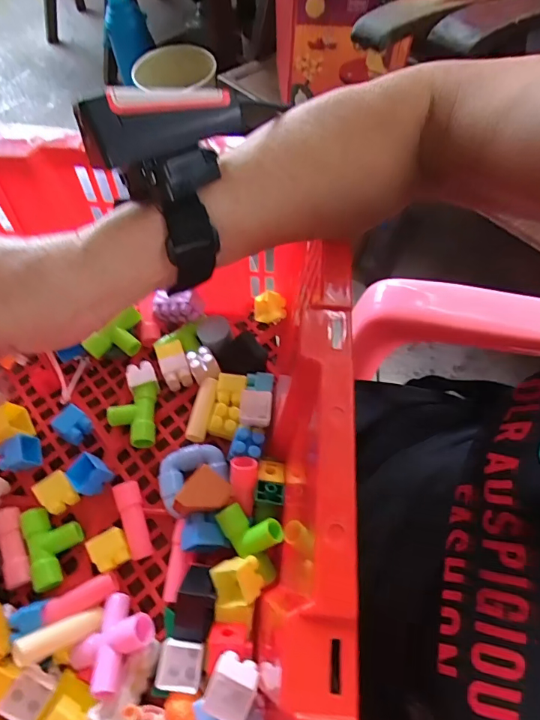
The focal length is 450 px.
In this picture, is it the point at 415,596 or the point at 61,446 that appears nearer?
the point at 415,596

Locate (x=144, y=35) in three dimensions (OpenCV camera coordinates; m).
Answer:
(-0.348, -0.898, 1.243)

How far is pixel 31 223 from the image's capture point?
363 millimetres

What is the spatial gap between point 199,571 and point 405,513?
0.156 meters

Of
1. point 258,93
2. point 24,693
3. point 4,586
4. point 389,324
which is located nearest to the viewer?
point 24,693

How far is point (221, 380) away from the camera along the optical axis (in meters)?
0.377

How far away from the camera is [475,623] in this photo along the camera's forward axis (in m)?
0.205

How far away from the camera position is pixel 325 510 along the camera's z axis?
205 mm

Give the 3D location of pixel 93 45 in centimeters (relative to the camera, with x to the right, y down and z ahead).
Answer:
(-68.0, -121.1, 173.0)

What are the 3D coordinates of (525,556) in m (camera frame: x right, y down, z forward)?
(0.119, 0.092, 0.210)

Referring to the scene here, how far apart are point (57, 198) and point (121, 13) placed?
45.70 inches

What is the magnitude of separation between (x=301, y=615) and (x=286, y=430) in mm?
174

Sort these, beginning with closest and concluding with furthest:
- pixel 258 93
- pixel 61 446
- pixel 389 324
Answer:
pixel 61 446, pixel 389 324, pixel 258 93

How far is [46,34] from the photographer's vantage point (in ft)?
5.078

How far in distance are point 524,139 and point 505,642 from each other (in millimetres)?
232

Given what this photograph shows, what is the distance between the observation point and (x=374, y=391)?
18.67 inches

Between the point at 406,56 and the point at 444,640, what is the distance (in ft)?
2.946

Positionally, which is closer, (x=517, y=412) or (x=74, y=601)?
(x=517, y=412)

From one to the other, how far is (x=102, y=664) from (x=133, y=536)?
8.0 centimetres

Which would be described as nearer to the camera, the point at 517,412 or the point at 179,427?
the point at 517,412

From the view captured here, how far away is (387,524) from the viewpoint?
0.339 meters

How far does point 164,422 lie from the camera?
386 millimetres

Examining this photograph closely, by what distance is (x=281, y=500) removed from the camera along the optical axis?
0.318 meters
